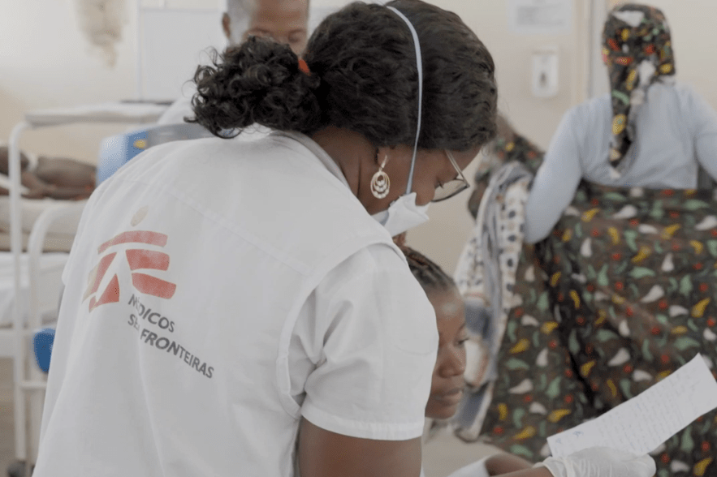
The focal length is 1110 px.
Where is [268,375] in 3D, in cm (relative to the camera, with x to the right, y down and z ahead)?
(-9, 13, 110)

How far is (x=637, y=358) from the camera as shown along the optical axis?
308cm

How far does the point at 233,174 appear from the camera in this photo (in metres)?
1.18

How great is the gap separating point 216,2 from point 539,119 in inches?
78.8

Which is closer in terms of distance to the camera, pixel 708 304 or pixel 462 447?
pixel 708 304

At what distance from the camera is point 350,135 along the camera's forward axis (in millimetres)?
1220

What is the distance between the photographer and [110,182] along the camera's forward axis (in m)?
1.32

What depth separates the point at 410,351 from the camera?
1.08 meters

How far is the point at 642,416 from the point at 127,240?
30.5 inches

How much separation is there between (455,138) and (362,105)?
113 millimetres

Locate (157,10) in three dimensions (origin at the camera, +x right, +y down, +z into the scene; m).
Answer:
(-0.94, -1.07, 5.23)

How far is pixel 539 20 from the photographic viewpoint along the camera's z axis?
5.83m

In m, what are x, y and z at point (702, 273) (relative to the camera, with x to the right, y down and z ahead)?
(0.94, 0.10, 3.00)

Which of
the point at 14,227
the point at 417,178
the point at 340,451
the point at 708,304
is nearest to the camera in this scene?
the point at 340,451

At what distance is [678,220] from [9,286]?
2359 millimetres

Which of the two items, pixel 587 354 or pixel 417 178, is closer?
pixel 417 178

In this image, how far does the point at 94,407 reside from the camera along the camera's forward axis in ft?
3.83

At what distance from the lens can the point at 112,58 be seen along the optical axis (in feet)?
18.8

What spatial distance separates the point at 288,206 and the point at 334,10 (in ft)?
0.93

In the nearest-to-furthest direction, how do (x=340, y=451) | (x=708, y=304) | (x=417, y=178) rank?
(x=340, y=451) < (x=417, y=178) < (x=708, y=304)

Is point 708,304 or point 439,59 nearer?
point 439,59

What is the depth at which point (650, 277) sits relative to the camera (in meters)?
3.06

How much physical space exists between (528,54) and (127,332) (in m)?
4.97
